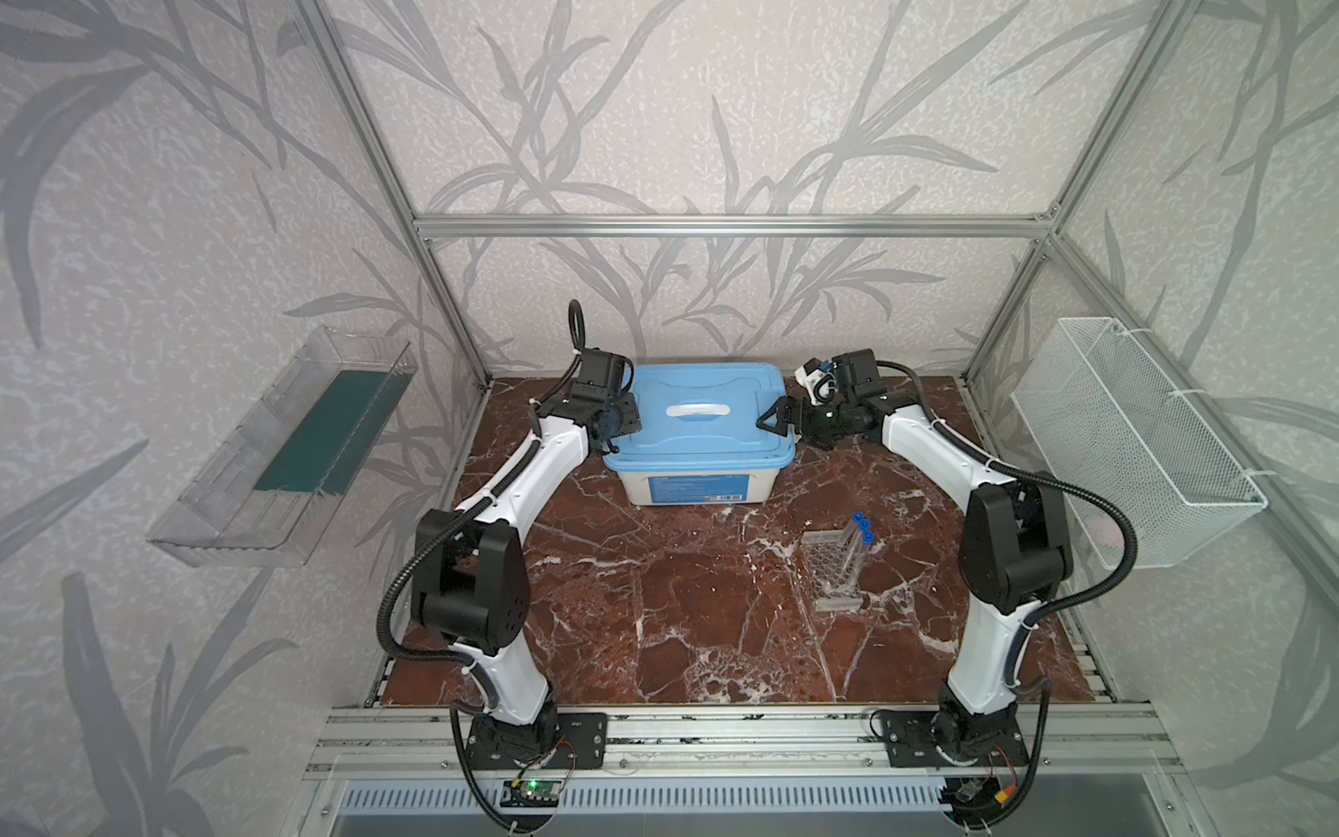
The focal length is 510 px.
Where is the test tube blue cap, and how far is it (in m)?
(863, 525), 0.804 m
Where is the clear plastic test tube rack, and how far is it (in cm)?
(835, 563), 91.1 cm
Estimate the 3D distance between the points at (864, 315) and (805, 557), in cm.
56.6
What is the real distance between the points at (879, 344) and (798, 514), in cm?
49.2
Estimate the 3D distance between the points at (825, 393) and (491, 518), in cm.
57.3
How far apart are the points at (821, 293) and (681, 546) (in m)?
0.612
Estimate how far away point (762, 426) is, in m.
0.892
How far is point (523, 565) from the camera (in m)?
0.497
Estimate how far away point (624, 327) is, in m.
1.181
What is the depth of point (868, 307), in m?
1.142
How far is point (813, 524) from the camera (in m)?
0.984
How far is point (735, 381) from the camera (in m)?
0.981
